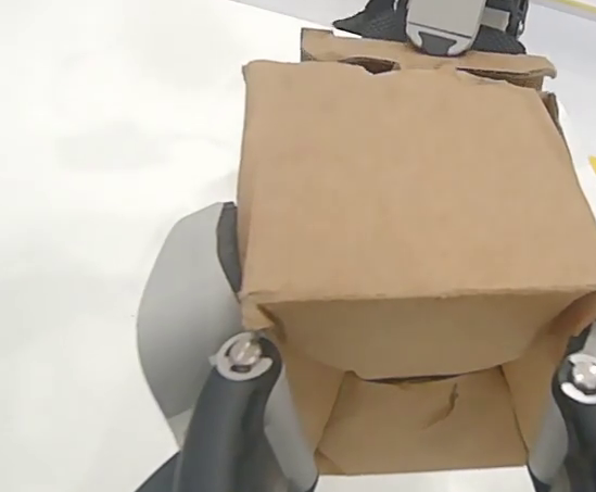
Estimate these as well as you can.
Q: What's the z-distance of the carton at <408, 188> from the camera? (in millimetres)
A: 104 mm
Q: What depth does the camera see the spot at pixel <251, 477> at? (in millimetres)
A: 78 mm
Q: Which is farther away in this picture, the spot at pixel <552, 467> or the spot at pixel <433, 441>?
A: the spot at pixel <433, 441>
